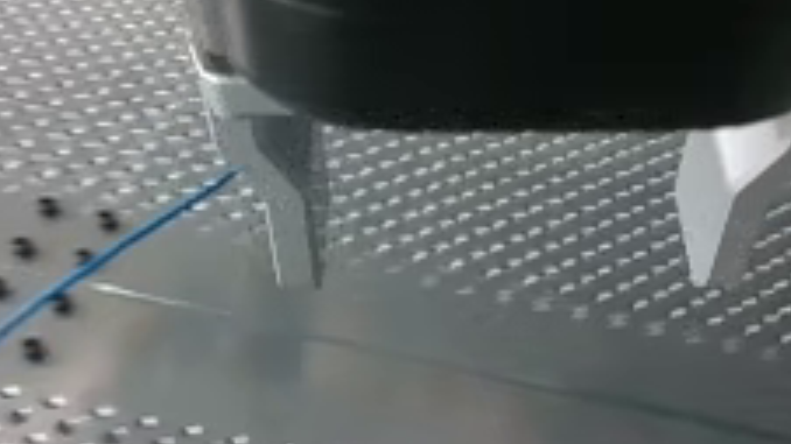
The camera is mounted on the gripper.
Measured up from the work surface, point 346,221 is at 0.0 cm.
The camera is 38.1 cm above the work surface.
